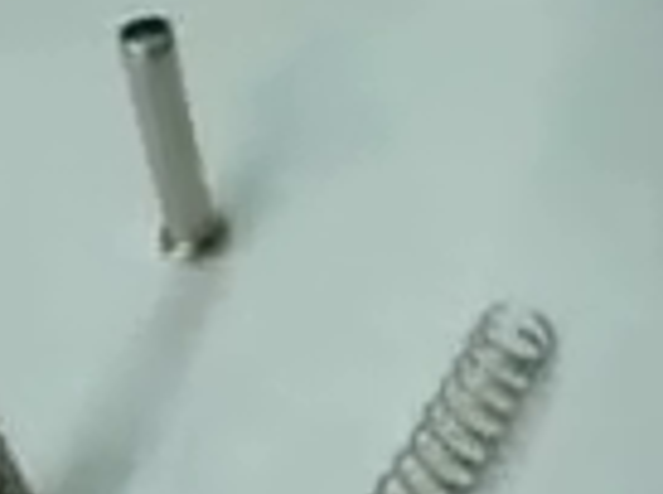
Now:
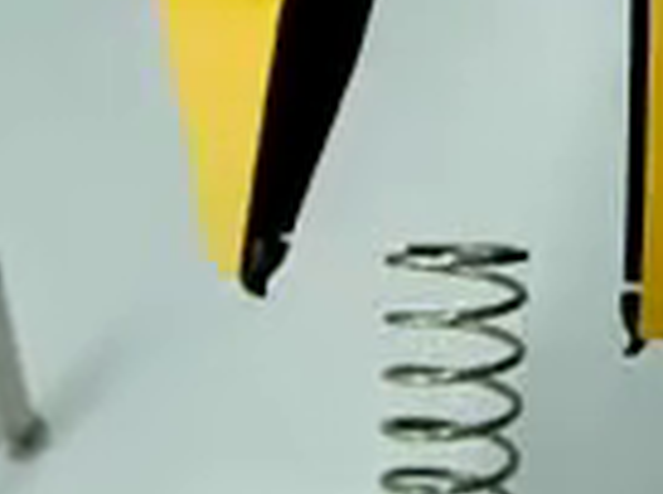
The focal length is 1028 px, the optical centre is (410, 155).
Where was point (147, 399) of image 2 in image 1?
[331, 179]
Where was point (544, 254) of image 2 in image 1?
out of view
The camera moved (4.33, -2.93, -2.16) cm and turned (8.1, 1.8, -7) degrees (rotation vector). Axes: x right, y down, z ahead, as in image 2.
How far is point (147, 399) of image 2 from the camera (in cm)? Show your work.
Same point in image 1: (331, 179)
Lens distortion: too large to triangulate
Estimated depth: about 27.6 cm
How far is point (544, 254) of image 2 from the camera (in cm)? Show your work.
Same point in image 1: out of view, so can't triangulate
Estimated depth: about 35.1 cm
